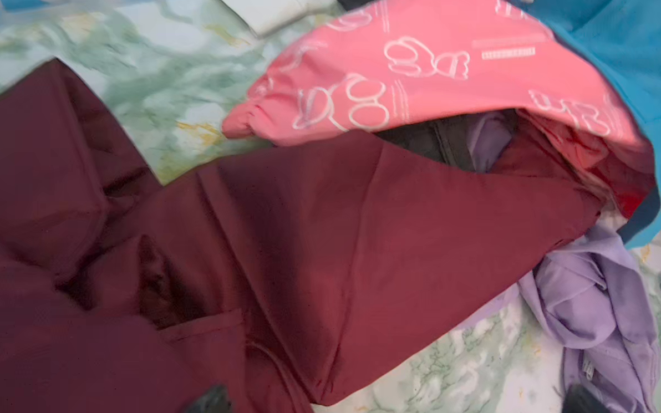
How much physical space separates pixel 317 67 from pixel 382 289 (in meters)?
0.151

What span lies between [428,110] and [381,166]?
0.155ft

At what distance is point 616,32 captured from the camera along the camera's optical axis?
12.23 inches

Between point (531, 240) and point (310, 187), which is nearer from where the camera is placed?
point (310, 187)

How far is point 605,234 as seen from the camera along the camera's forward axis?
0.869ft

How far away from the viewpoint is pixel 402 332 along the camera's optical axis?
0.246m

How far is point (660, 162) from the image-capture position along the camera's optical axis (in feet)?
0.813

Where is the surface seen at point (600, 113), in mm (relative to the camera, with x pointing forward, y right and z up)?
(252, 205, 66)

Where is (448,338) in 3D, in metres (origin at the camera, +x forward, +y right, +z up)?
(0.305, 0.101, -0.104)

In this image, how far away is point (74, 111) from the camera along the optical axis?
10.69 inches

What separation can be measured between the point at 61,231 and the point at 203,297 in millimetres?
87

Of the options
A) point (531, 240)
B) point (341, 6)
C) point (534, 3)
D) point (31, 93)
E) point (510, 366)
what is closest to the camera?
point (531, 240)

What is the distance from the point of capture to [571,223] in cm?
26.3

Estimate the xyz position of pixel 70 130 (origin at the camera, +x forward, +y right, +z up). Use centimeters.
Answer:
(26.7, -16.3, 4.6)

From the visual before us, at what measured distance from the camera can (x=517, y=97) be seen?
9.61 inches

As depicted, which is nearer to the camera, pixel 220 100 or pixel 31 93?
pixel 31 93

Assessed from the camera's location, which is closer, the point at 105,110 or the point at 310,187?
the point at 310,187

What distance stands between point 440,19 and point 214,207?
218 mm

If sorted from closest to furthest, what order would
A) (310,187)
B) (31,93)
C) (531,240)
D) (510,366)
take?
(310,187), (531,240), (31,93), (510,366)

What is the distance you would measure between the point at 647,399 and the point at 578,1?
0.335m

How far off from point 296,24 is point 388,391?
0.330 metres

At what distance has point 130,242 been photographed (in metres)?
0.242

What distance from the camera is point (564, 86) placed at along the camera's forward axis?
0.262m
